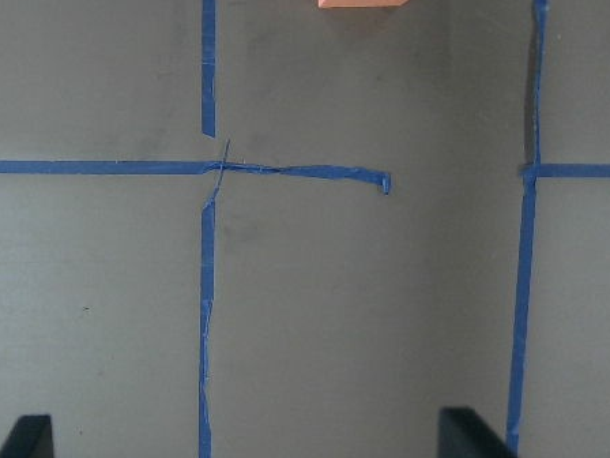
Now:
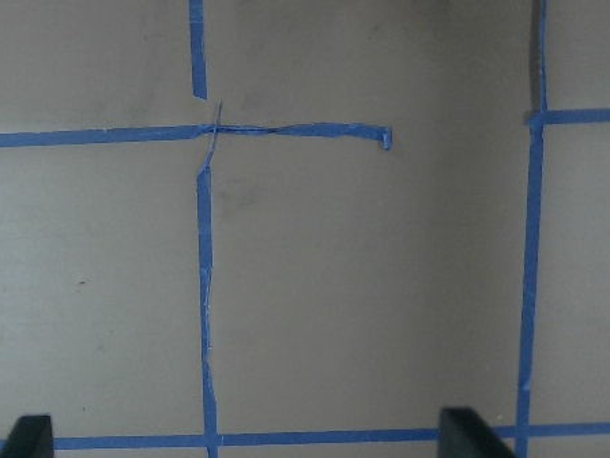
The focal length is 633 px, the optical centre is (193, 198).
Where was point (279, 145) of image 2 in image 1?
[283, 184]
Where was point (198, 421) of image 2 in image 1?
[192, 450]
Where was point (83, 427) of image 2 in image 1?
[79, 451]
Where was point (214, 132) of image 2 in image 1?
[220, 169]
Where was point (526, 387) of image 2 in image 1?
[514, 432]
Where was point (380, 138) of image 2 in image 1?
[379, 182]
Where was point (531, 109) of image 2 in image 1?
[525, 162]
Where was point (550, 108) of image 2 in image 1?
[543, 161]
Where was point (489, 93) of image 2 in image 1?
[485, 144]
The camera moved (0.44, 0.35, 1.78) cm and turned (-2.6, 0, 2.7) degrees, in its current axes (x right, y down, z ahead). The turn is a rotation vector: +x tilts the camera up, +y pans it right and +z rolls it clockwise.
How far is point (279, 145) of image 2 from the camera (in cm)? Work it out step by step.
Match in image 1: (283, 184)
Lens distortion: small
Without the rotation = (283, 184) rotated by (2.6, 0, -2.7) degrees = (282, 151)
Shift in y = 151 - 145 = 6 px, too small to triangulate
Estimated depth: about 45.2 cm
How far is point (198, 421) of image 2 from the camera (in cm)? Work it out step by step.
Match in image 1: (192, 450)
Lens distortion: small
Without the rotation = (192, 450) rotated by (2.6, 0, -2.7) degrees = (203, 417)
Shift in x = 203 - 198 = 5 px, too small to triangulate
Estimated depth: about 48.9 cm
